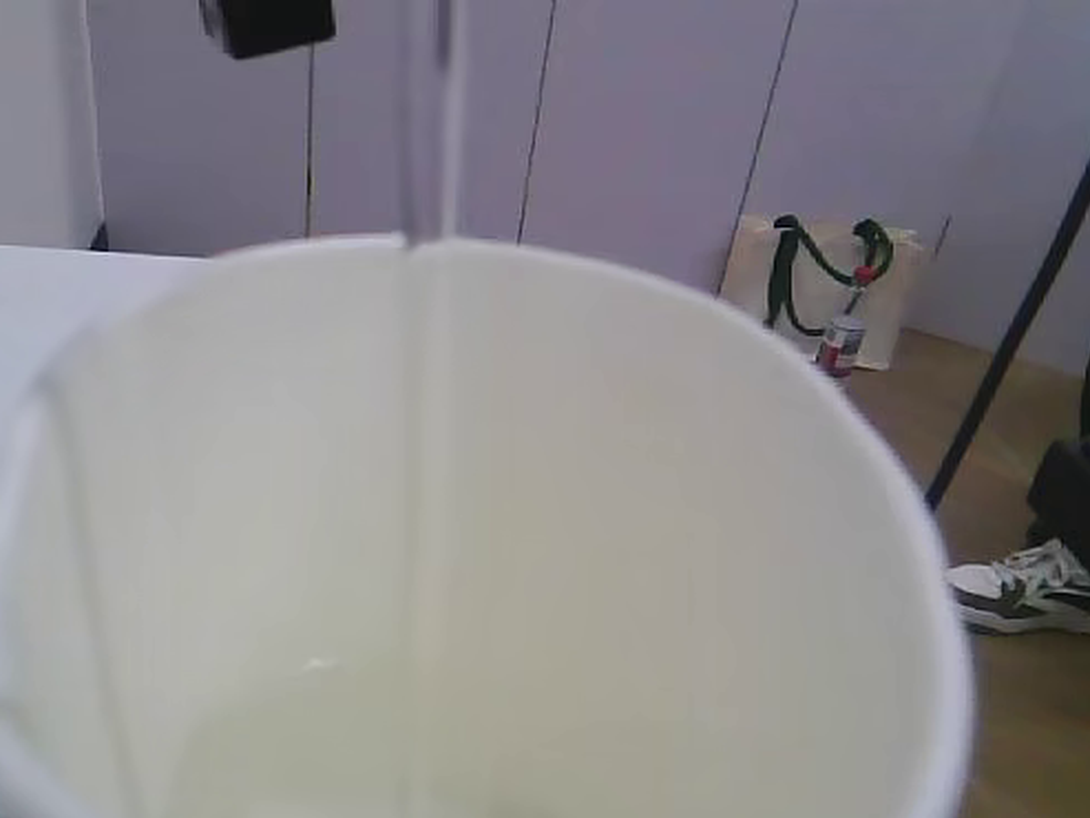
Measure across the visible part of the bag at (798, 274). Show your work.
Actual size ≈ 32.8 cm
Edges: (729, 255), (908, 306)
Size in pixels = √((908 − 729)² + (306 − 255)²) = 186 px
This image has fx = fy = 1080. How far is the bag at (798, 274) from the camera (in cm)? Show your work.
Distance from the camera = focal length × actual size ÷ size in pixels = 1080 × 32.8 ÷ 186 = 190.5 cm
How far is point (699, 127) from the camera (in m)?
1.638
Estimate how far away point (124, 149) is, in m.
1.621
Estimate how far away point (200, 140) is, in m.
1.615
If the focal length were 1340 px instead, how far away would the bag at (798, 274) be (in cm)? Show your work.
Distance from the camera = focal length × actual size ÷ size in pixels = 1340 × 32.8 ÷ 186 = 236.3 cm
